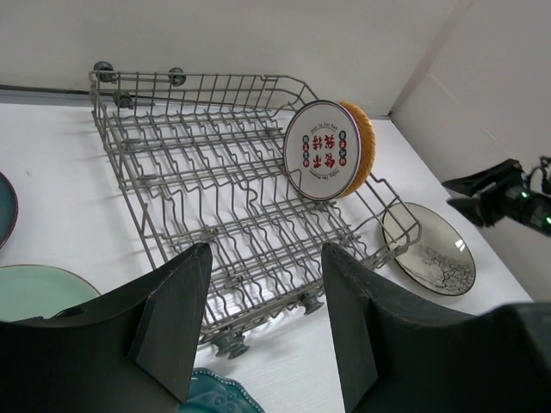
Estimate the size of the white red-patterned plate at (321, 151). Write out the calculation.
Actual span ≈ 17.6 cm
Edge pixels: (322, 100), (322, 200)
Span in the image = 200 - 100 = 100 px
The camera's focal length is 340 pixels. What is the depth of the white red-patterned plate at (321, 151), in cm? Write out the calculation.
Distance = focal length · actual span / span in the image = 340 · 17.6 / 100 = 59.8 cm
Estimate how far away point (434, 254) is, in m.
0.673
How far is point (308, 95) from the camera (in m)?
0.825
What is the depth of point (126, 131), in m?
0.579
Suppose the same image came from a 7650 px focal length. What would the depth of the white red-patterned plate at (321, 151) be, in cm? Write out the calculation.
Distance = focal length · actual span / span in the image = 7650 · 17.6 / 100 = 1346.4 cm
